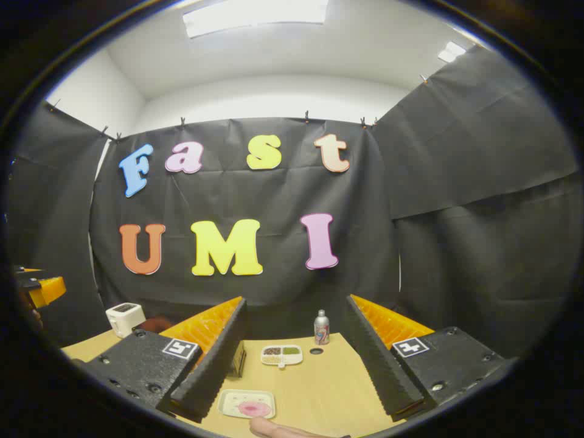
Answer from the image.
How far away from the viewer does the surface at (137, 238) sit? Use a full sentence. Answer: From the lens, the surface at (137, 238) is about 76.7 centimetres away.
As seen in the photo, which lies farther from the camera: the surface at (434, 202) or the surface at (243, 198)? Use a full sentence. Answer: Of the surface at (434, 202) and the surface at (243, 198), the one sitting further away is the surface at (243, 198).
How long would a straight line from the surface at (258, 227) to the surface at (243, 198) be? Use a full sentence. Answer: The surface at (258, 227) and the surface at (243, 198) sit about 17.5 centimetres from each other.
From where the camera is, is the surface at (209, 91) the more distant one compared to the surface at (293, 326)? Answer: yes
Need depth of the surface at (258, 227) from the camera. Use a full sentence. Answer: From where the picture was taken, the surface at (258, 227) is about 91.0 centimetres away.
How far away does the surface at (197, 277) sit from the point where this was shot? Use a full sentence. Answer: The distance between the lens and the surface at (197, 277) is 81.0 centimetres.
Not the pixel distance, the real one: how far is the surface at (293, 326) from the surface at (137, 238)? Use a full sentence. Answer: Taking depth into account, the surface at (293, 326) and the surface at (137, 238) are 94.2 centimetres apart.
